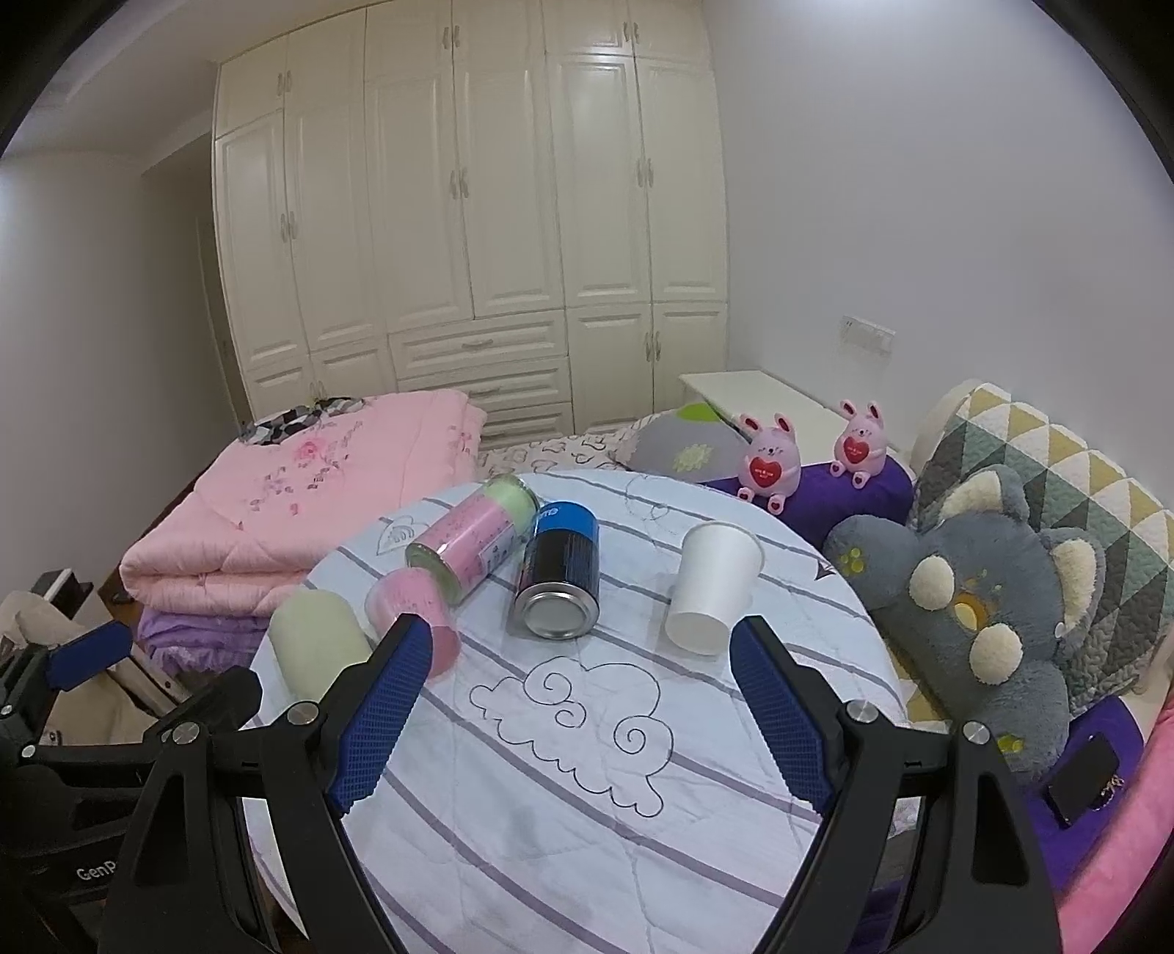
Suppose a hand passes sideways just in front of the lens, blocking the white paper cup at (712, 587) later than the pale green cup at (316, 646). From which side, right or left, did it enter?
left
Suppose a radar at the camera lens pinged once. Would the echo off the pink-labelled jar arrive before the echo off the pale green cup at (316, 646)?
no
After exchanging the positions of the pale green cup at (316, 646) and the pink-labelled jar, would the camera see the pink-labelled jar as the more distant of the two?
no
